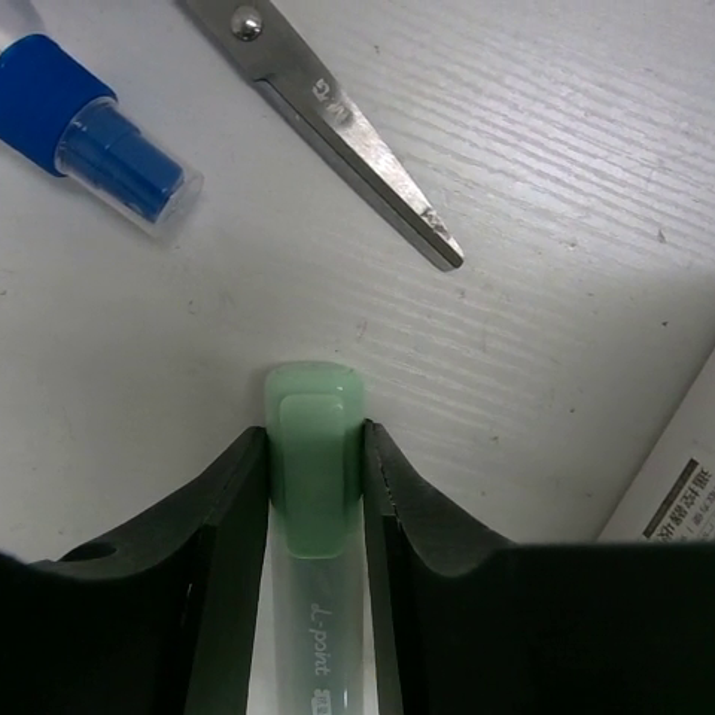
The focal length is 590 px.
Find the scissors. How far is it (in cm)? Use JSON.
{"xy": [264, 45], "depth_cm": 12.9}
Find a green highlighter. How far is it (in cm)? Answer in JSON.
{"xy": [313, 398], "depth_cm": 13.4}
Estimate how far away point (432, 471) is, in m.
0.154
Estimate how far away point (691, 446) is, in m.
0.137
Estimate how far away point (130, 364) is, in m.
0.148
